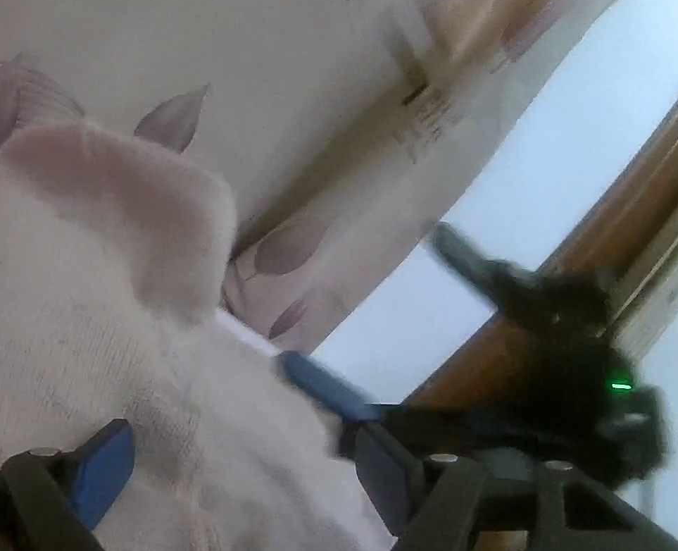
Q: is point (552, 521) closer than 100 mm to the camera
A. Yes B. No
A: A
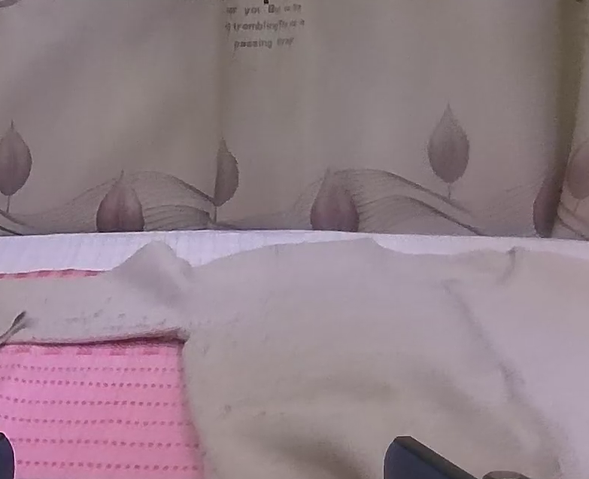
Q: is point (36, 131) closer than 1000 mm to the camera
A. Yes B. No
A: A
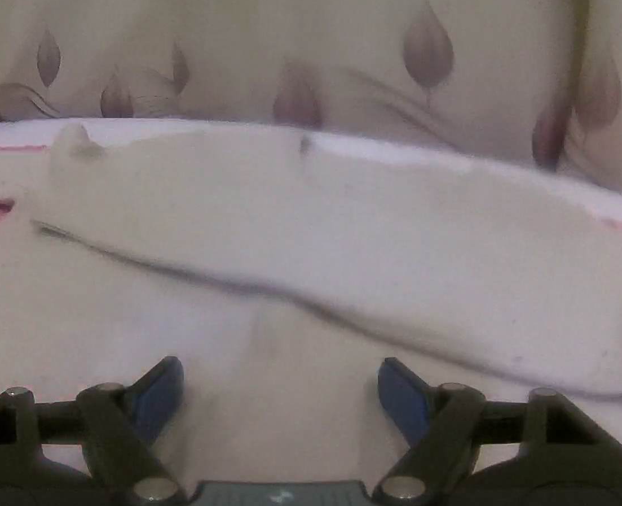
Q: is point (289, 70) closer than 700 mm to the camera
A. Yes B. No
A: A
